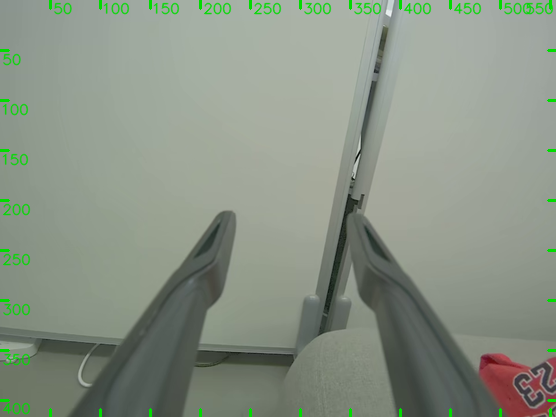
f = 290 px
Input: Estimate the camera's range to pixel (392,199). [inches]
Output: ~24 inches
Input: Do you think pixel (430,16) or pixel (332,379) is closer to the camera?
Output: Pixel (332,379)
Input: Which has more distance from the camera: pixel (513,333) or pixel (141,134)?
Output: Pixel (513,333)
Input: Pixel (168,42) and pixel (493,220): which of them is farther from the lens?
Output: Pixel (493,220)
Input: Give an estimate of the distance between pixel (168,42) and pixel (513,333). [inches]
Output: ~44 inches
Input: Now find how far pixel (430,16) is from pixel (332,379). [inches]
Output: ~25 inches
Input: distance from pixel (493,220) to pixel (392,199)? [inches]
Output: ~11 inches
